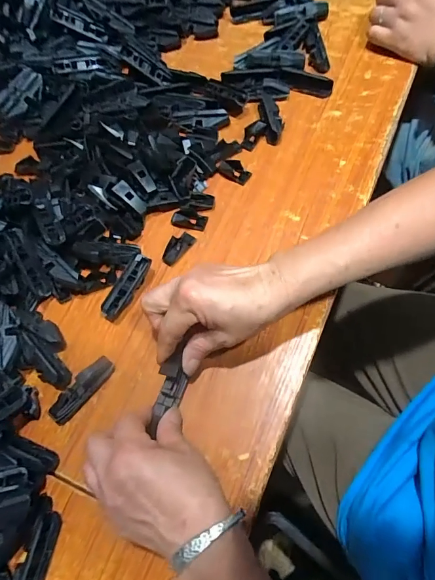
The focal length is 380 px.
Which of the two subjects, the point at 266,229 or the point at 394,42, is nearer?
the point at 266,229

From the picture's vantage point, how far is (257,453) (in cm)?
32.6

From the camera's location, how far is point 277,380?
0.347 meters

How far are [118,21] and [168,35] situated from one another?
7.1 cm

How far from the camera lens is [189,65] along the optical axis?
55.7cm

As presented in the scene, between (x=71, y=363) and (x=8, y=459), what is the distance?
101 millimetres

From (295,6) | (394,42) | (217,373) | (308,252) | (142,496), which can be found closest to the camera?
(142,496)

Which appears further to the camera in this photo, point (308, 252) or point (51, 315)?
point (51, 315)

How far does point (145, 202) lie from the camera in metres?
0.445

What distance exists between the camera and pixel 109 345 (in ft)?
1.301

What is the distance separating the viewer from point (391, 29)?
478mm

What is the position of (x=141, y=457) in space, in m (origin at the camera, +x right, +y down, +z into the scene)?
(-0.054, 0.121, 0.267)

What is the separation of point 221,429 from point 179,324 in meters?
0.109

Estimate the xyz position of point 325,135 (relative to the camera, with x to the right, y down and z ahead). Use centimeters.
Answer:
(13.2, -18.5, 46.1)

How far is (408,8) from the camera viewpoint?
46.0 centimetres

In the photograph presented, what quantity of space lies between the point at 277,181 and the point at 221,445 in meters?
0.297

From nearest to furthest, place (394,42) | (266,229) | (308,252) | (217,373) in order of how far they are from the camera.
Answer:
1. (308,252)
2. (217,373)
3. (266,229)
4. (394,42)

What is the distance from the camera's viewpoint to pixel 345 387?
0.487 meters

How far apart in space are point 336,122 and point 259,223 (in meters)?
0.169

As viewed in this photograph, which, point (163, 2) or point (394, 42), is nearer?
point (394, 42)

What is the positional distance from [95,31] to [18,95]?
14.8cm

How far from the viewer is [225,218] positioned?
0.441m

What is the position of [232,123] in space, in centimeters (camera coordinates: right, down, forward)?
(2.1, -21.3, 50.0)
